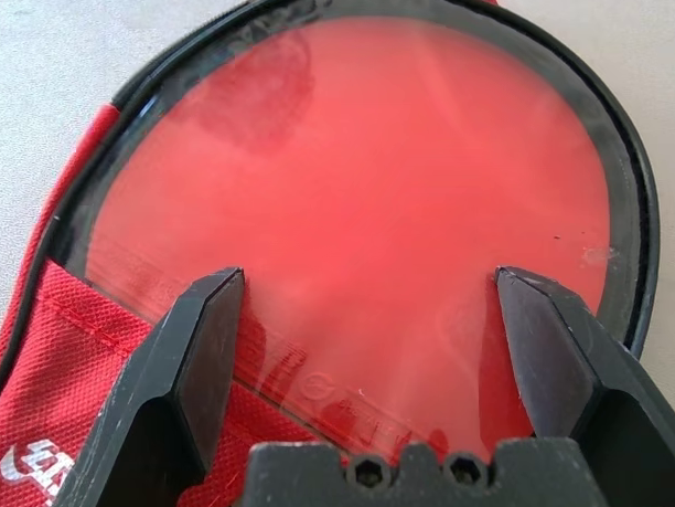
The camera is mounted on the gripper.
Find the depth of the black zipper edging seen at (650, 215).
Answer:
13.3 centimetres.
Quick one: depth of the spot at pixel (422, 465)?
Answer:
6.0 centimetres.
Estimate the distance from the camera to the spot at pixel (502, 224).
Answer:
13.8 centimetres.
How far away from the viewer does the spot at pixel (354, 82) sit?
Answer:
15.8 centimetres.
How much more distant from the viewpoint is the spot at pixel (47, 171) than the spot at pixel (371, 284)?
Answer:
3.3 centimetres.
